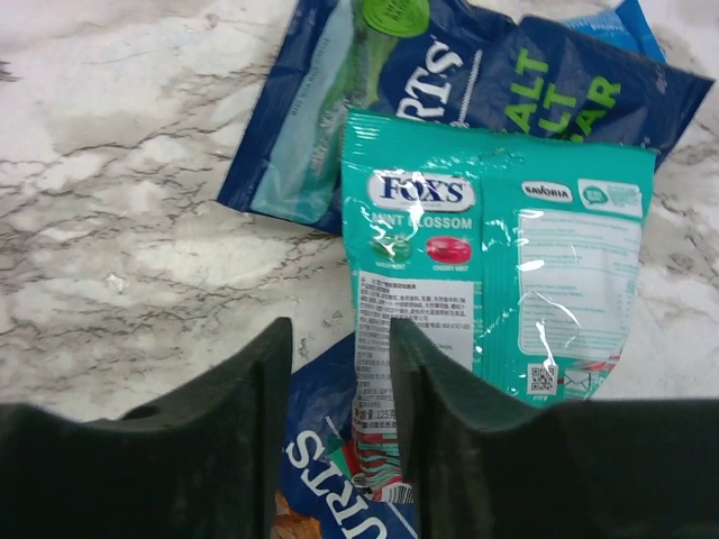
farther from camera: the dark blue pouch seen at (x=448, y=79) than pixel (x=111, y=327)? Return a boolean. False
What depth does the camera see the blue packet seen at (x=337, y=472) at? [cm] Approximately 20 centimeters.
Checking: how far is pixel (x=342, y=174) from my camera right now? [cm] Approximately 18 centimeters.
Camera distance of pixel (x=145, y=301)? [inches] Approximately 9 inches.
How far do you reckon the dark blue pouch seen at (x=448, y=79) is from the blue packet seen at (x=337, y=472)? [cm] Approximately 18 centimeters.
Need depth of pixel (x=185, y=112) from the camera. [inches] Approximately 9 inches.
